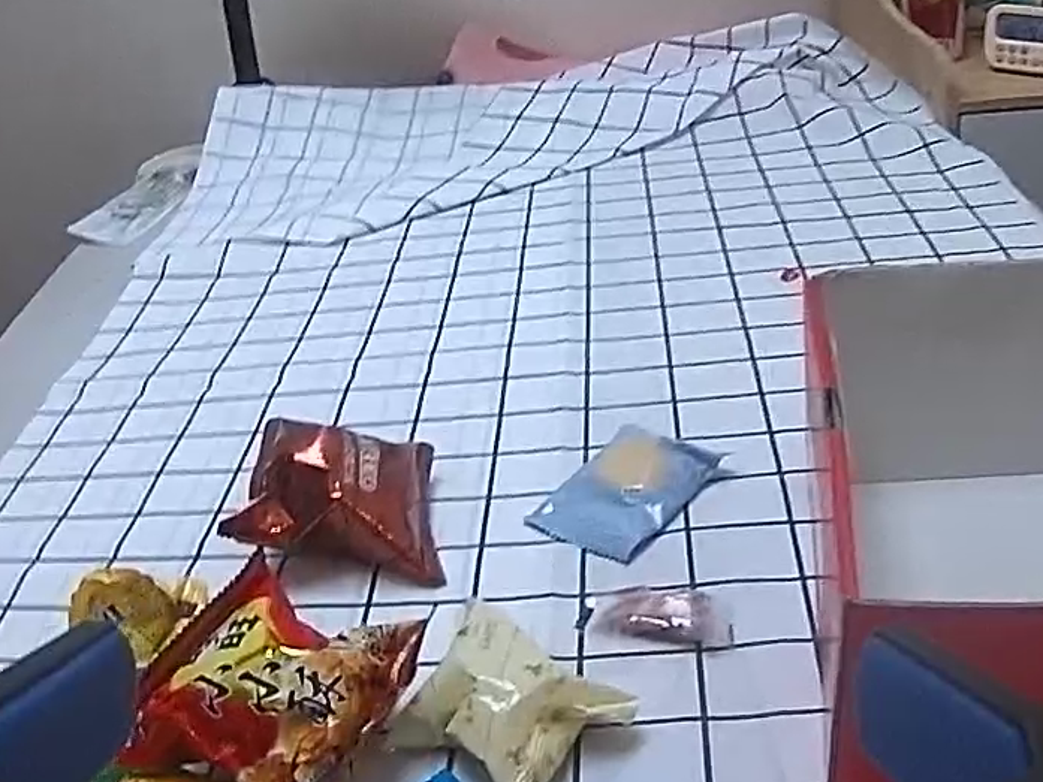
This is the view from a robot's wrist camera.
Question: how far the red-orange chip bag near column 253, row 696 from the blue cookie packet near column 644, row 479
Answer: 22.2 cm.

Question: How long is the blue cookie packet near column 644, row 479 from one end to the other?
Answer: 7.4 cm.

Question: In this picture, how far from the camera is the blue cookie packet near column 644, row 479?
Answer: 51.8 cm.

